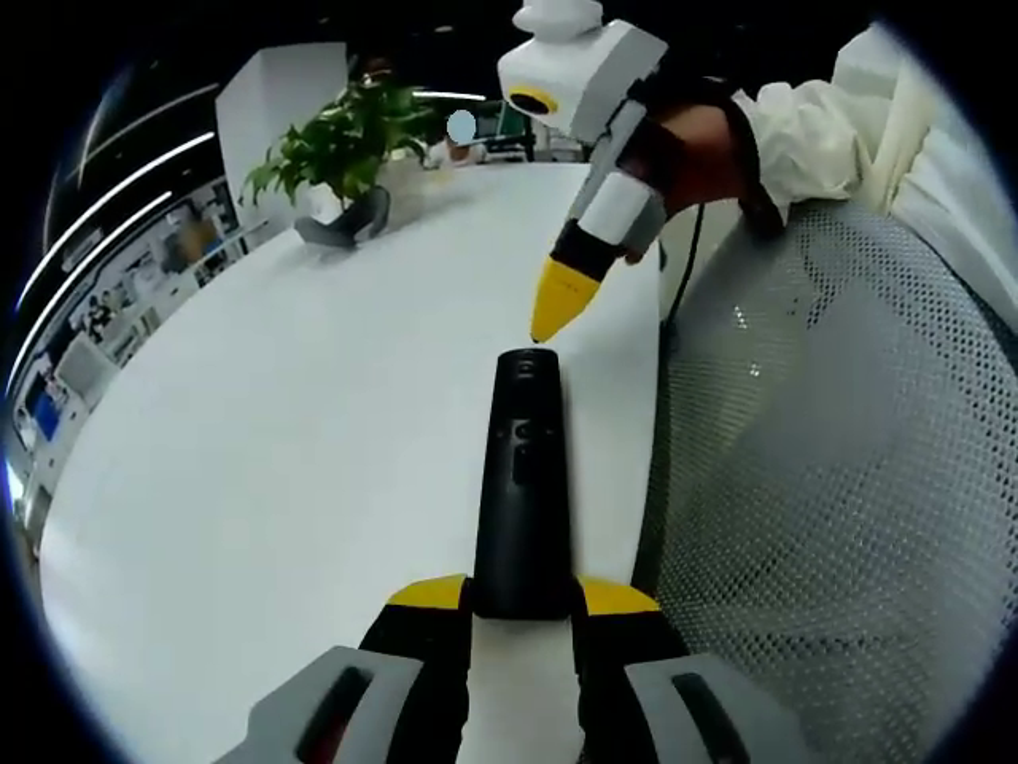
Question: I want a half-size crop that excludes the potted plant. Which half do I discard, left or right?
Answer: left

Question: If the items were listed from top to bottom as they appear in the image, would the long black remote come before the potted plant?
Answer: no

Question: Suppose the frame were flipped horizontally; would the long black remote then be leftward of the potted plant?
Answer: yes

